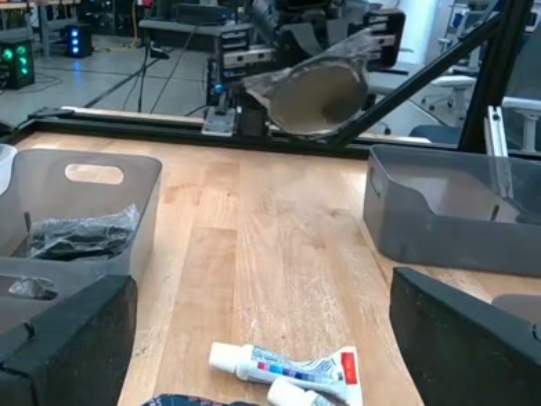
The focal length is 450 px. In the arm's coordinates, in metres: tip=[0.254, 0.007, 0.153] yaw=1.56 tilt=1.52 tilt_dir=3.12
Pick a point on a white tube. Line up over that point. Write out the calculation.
White tube: pixel (325, 374)
Where the gripper would land: below the image
Gap right in the image ≈ 0.068 m
Gap up in the image ≈ 0.136 m
Image right, in the arm's axes = (cos(yaw), sin(yaw)) = (cos(1.56), sin(1.56)) = (0.011, 1.000)
Image up, in the arm's axes = (-sin(yaw), cos(yaw)) = (-1.000, 0.011)
Move = gap right × image right + gap up × image up = 0.068 × (0.011, 1.000) + 0.136 × (-1.000, 0.011) = (-0.135, 0.069) m
Target = tip + move = (0.254, 0.007) + (-0.135, 0.069) = (0.119, 0.076) m
Distance to move = √((-0.135)² + 0.069²) = 0.152 m
Lined up before moving (within 0.02 m)? 0.152 ≥ 0.02, so no
